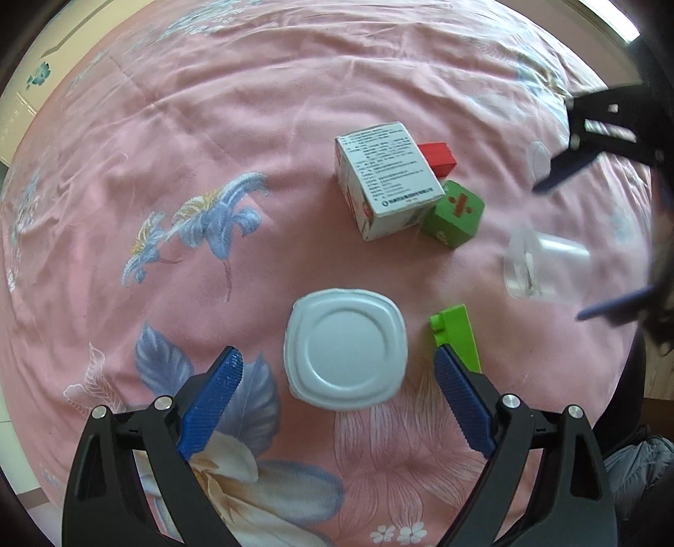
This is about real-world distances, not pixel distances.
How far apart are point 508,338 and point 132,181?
33.5 centimetres

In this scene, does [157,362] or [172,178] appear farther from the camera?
[172,178]

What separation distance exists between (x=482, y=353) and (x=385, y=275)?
0.269ft

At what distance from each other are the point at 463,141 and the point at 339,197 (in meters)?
0.12

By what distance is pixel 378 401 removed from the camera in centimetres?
8.7

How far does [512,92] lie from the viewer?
17.8cm

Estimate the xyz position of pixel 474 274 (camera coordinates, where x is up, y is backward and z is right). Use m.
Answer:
(0.003, -0.155, 0.090)

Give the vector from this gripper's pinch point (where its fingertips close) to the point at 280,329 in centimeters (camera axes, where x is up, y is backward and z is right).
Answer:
(0.5, -2.0, -3.5)

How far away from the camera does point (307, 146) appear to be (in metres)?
0.17

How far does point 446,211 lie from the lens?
0.453ft

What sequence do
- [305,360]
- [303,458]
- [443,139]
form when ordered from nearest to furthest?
[305,360] < [303,458] < [443,139]

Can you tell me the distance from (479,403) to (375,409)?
0.08 m

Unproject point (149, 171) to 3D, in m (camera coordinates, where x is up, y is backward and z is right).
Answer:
(0.098, -0.171, -0.172)

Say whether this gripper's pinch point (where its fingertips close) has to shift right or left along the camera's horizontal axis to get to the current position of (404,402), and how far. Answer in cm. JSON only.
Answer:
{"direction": "right", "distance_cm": 3.9}

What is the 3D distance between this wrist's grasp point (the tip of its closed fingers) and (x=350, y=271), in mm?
49

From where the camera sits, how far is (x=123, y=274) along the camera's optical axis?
0.15m

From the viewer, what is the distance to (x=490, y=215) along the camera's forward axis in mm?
165

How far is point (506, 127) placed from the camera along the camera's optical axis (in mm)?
171

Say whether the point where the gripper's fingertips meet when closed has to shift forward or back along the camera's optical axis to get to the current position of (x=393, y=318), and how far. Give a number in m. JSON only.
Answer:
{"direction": "back", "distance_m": 0.036}

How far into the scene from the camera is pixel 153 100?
0.647 ft

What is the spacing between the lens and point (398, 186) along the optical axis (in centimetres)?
12.5

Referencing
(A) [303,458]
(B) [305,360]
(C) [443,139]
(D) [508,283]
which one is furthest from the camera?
(C) [443,139]

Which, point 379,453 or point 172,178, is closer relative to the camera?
point 379,453

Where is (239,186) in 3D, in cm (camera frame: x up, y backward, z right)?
(6.3, -15.7, -6.8)

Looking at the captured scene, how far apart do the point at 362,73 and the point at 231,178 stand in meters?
0.16

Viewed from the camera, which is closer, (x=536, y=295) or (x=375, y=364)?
(x=375, y=364)

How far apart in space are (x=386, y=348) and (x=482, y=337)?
0.09 meters
